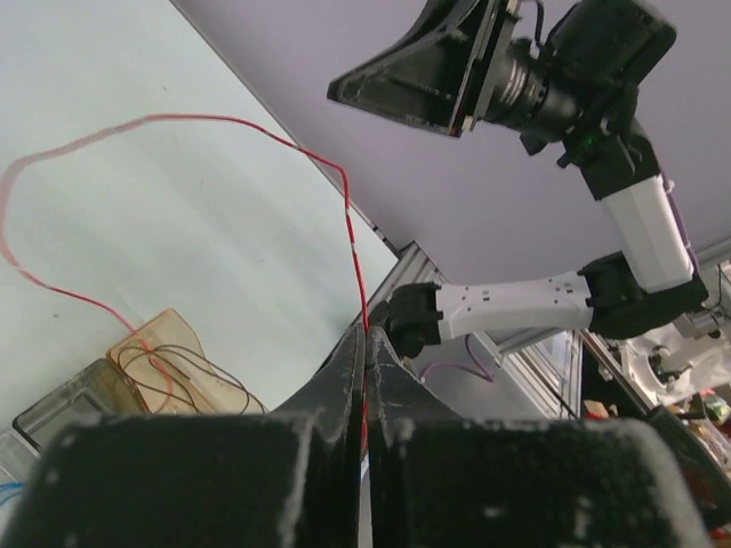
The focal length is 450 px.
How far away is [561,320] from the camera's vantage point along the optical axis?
562 millimetres

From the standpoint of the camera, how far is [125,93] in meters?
0.630

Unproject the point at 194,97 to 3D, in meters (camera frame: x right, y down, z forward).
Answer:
(-0.285, -0.294, 0.723)

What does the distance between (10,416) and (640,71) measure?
1.888ft

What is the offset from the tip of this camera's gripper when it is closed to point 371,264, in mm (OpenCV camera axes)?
(6, -42, 676)

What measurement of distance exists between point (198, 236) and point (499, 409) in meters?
0.634

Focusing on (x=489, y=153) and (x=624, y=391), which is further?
(x=624, y=391)

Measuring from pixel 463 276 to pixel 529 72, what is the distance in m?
0.647

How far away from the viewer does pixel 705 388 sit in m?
1.427

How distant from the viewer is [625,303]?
0.519 m

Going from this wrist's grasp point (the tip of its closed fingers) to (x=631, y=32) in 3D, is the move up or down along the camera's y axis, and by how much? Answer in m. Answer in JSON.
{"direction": "up", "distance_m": 0.187}

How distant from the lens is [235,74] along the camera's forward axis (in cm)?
83.3

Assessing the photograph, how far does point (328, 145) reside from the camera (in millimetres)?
918

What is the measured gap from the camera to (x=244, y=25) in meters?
0.858

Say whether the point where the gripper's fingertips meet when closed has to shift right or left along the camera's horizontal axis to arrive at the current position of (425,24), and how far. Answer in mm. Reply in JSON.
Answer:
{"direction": "right", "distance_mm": 43}

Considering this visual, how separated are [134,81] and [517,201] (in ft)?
2.187

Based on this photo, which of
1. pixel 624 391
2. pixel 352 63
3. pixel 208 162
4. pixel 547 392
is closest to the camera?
pixel 208 162

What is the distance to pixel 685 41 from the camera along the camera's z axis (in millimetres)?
611

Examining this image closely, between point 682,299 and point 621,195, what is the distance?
17.8 cm

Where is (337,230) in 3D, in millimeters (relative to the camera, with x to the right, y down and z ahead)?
(-58, -86, 808)

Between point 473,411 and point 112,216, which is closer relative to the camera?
point 112,216

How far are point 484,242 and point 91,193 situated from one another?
0.675 m

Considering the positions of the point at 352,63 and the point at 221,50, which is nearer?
the point at 352,63

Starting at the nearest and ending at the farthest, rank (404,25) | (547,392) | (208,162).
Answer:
(208,162)
(404,25)
(547,392)

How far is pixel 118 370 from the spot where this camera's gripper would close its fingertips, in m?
0.329

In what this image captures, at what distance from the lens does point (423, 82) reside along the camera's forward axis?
30.7cm

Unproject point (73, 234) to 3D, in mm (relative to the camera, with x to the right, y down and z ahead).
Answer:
(-322, -47, 481)
